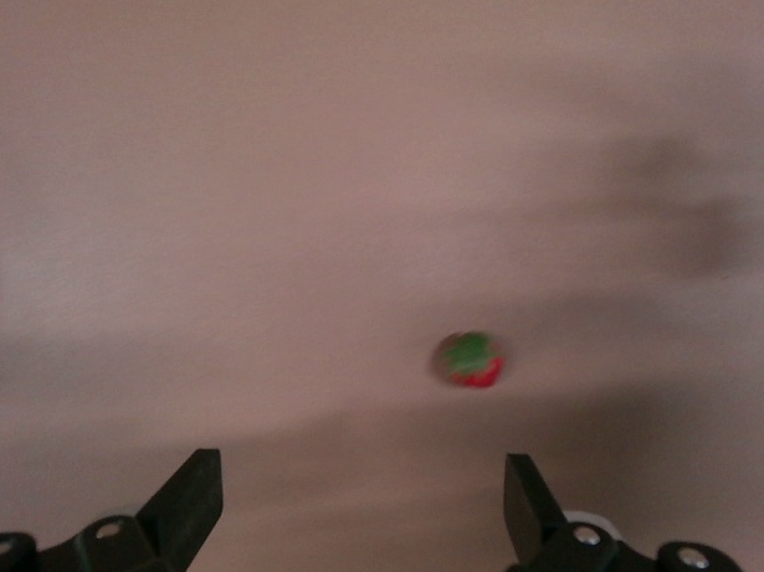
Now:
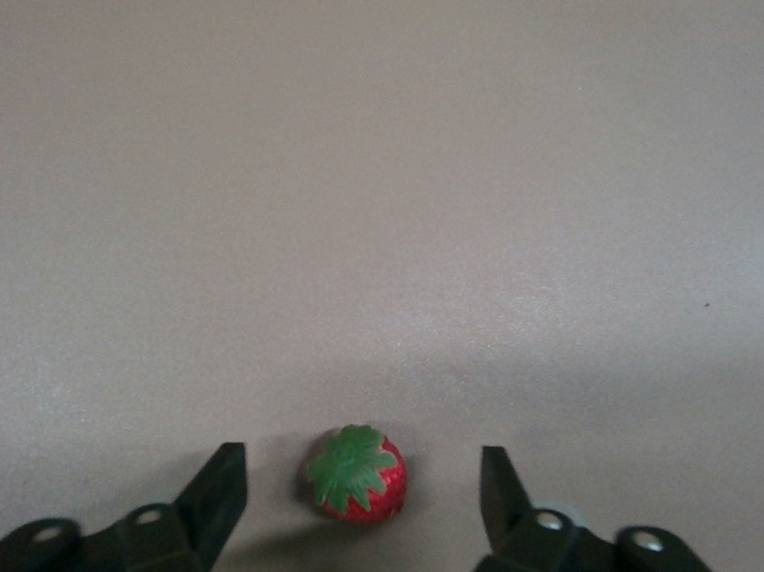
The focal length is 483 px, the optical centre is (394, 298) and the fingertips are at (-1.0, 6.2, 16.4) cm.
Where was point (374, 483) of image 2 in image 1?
[483, 366]
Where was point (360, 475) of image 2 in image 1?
[474, 362]
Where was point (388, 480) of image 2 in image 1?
[493, 365]
